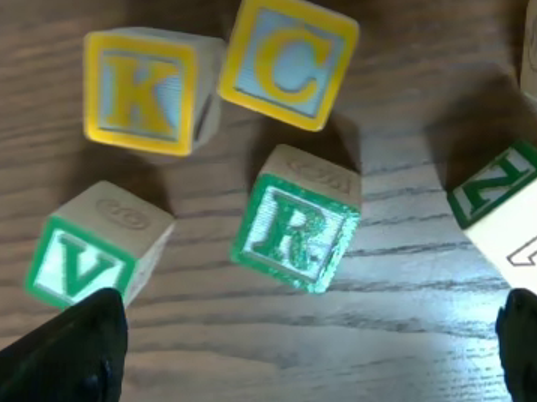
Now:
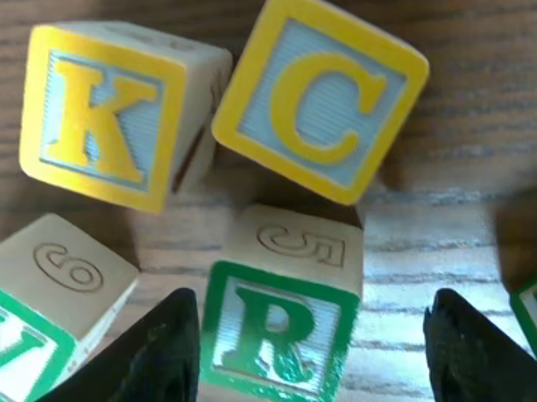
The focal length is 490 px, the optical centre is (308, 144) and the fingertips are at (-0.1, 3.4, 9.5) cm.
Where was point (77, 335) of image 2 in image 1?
[137, 256]
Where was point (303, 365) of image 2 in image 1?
[310, 258]
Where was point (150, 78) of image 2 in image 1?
[171, 60]
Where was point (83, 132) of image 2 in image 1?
[129, 104]
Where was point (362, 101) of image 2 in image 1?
[316, 57]
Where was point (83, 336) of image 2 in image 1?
[141, 257]
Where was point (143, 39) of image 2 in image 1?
[161, 35]
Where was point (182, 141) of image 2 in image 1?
[198, 102]
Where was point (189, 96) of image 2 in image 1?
[199, 70]
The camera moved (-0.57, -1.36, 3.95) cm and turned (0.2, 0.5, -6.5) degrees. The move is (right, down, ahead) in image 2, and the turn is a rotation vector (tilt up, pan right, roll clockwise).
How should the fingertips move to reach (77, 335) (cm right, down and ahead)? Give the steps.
Same point in image 1: (137, 256)
Lens distortion: small
Corrected for the turn = (137, 256) rotated by (-0.2, -0.5, 6.5) degrees = (120, 238)
Parallax in y = 238 - 335 = -97 px
Pixels from centre = 238 - 144 = 94 px
Depth = (focal length × move down - pixels from centre × move ahead) / parallax = (490 × (-1.36) - 94 × 3.95) / (-97) = (-666.4 - 371.3) / (-97) = -1037.7 / (-97) = 10.7 cm
Right of the camera = (x - centre x) × depth / focal length = (77 - 308) × 10.7 / 490 = -5.0 cm
Down from the camera = (y - centre y) × depth / focal length = (335 - 144) × 10.7 / 490 = 4.2 cm
From the fingertips = (right, down, depth) - fingertips = (-5.0, 4.2, 10.7) - (-0.1, 3.4, 9.5) = (-4.9, 0.8, 1.2) cm
Would the fingertips close on that exact spot? no
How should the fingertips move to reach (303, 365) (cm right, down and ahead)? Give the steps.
Same point in image 1: (310, 258)
Lens distortion: small
Corrected for the turn = (310, 258) rotated by (-0.2, -0.5, 6.5) degrees = (293, 259)
Parallax in y = 259 - 365 = -106 px
Pixels from centre = 259 - 144 = 115 px
Depth = (focal length × move down - pixels from centre × move ahead) / parallax = (490 × (-1.36) - 115 × 3.95) / (-106) = (-666.4 - 454.25) / (-106) = -1120.65 / (-106) = 10.6 cm
Right of the camera = (x - centre x) × depth / focal length = (303 - 308) × 10.6 / 490 = -0.1 cm
Down from the camera = (y - centre y) × depth / focal length = (365 - 144) × 10.6 / 490 = 4.8 cm
From the fingertips = (right, down, depth) - fingertips = (-0.1, 4.8, 10.6) - (-0.1, 3.4, 9.5) = (0.0, 1.4, 1.1) cm
Would the fingertips close on that exact spot? maybe
